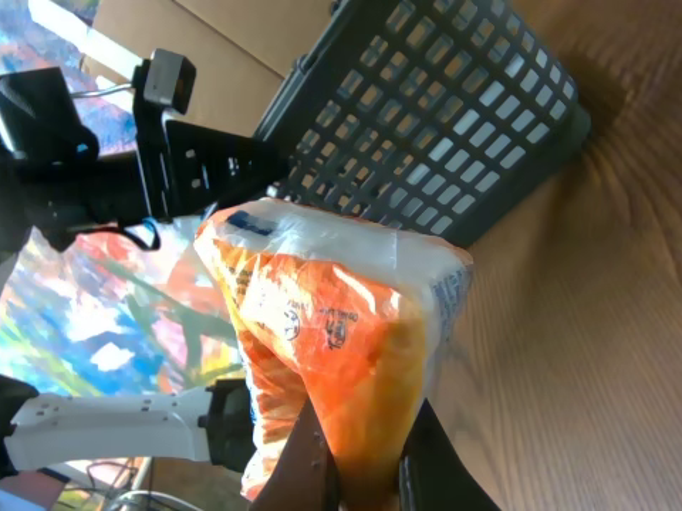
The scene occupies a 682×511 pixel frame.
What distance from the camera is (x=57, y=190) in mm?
357

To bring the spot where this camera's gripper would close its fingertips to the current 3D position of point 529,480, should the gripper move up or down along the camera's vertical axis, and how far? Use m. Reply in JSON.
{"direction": "down", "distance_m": 0.130}

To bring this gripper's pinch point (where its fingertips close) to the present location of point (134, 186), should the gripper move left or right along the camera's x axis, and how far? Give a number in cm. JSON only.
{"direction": "left", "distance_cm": 16.2}

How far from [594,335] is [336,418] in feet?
1.111

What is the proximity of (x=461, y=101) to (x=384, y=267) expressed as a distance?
0.399m

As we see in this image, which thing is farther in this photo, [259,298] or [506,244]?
[506,244]

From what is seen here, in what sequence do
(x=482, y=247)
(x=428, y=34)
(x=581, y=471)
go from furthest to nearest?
(x=482, y=247), (x=428, y=34), (x=581, y=471)

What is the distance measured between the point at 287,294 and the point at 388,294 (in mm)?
20

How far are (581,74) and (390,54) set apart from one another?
286mm

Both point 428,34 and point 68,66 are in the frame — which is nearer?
point 428,34

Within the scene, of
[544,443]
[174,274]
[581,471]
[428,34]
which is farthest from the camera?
[174,274]

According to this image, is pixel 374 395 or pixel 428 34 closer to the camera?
pixel 374 395

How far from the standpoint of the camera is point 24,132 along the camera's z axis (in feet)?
1.104

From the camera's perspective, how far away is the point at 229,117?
2.838ft

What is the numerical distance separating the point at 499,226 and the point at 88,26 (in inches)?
30.73

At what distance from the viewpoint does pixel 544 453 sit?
13.07 inches

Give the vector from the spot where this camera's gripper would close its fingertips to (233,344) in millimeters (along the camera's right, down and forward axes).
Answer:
(-303, 216, 1214)

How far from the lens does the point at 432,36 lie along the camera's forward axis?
39.7cm

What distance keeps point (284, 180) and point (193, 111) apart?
47.5 centimetres

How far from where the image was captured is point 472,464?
386mm

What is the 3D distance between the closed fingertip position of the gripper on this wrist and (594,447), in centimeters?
28.4

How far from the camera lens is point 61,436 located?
0.461m

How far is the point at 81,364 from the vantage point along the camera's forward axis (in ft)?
4.475

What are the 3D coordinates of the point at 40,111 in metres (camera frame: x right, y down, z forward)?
(-0.218, -0.105, 0.336)

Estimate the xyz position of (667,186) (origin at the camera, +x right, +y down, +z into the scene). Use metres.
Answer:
(0.259, -0.055, 0.358)

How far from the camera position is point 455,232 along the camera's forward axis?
0.538m

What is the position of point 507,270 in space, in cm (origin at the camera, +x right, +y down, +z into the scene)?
(17.4, 1.5, 47.7)
